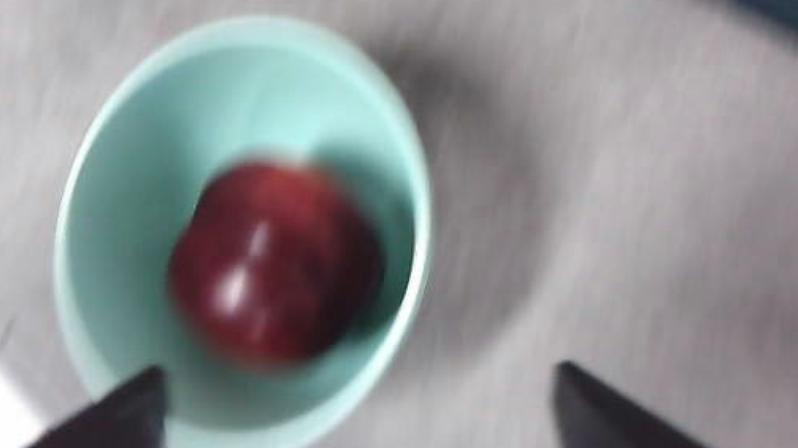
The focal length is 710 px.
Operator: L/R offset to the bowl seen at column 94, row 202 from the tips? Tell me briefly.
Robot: From here, 0.084 metres to the left.
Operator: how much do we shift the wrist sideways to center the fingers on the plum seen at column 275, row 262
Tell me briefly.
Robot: Looks like 0.024 metres to the left.
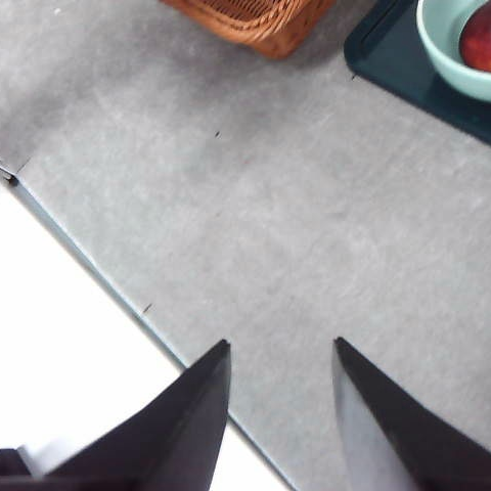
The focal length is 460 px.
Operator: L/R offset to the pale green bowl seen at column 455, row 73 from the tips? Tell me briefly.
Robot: From here, 0.107 metres to the right.
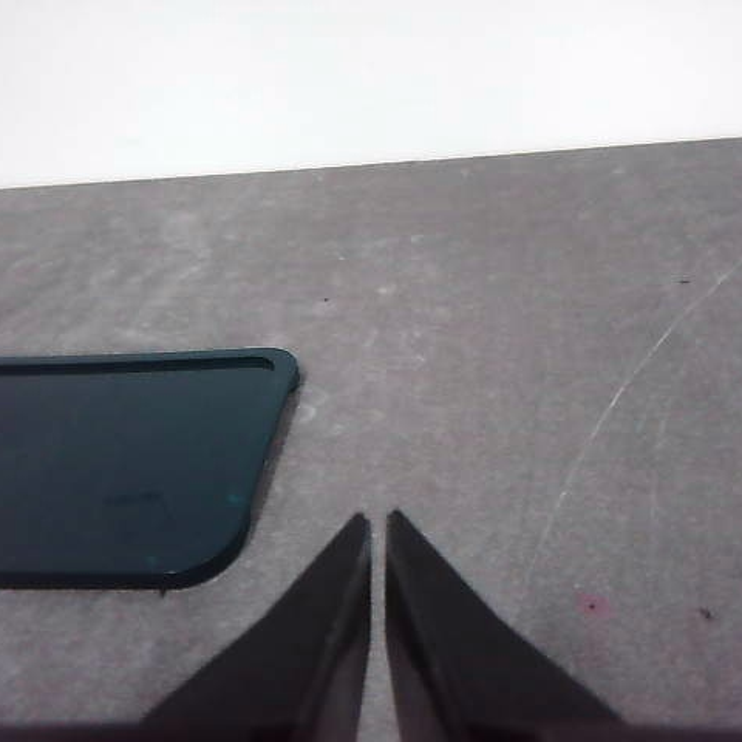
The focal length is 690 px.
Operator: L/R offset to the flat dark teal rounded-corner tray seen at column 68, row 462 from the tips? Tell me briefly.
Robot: From here, 0.147 metres to the left.
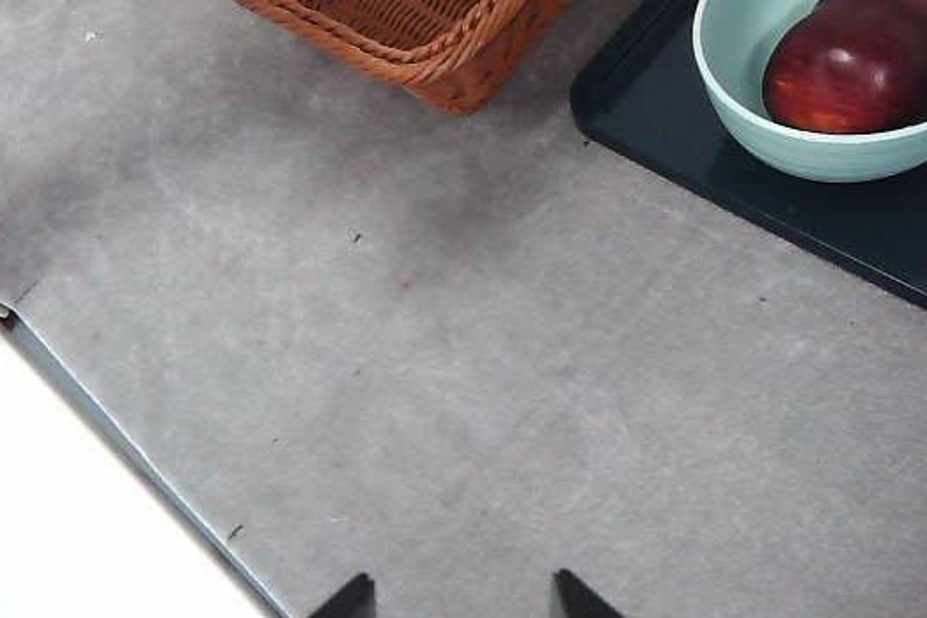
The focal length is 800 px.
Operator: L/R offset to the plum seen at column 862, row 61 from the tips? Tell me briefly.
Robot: From here, 0.145 metres to the right.
